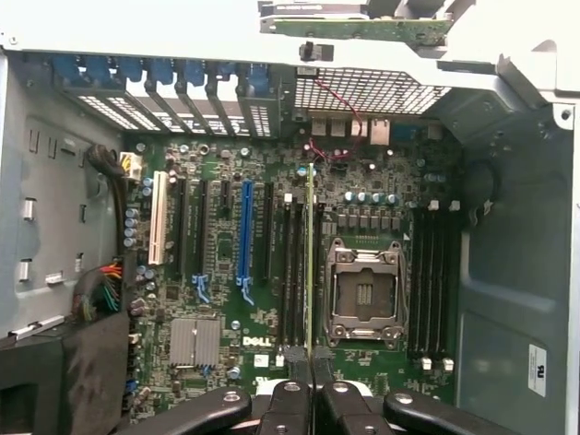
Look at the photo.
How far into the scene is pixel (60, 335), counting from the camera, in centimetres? 23.4 cm
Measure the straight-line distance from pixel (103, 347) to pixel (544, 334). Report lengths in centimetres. 31.3 cm
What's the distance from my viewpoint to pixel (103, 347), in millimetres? 274 mm
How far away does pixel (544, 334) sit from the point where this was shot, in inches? 9.2 in
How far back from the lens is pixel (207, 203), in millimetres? 338 mm
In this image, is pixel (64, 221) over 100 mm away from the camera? yep
